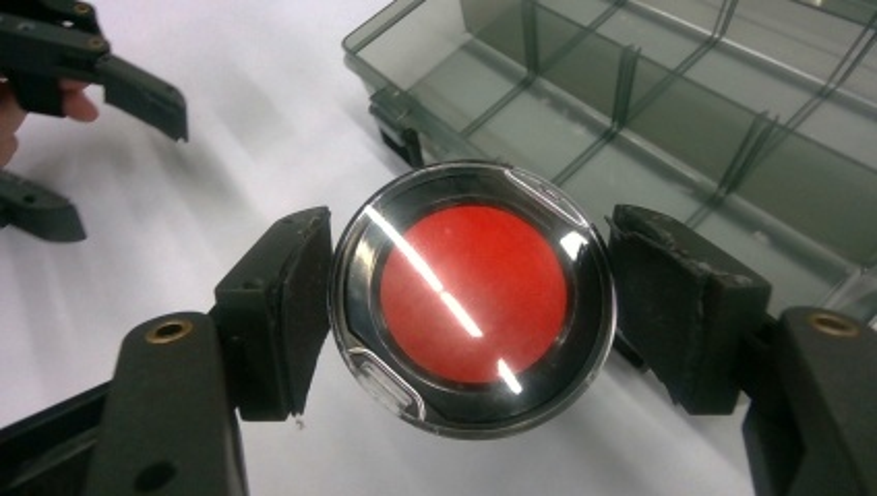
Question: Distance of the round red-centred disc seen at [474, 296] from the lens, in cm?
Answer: about 8.5 centimetres

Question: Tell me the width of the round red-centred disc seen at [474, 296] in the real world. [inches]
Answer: about 1.4 inches

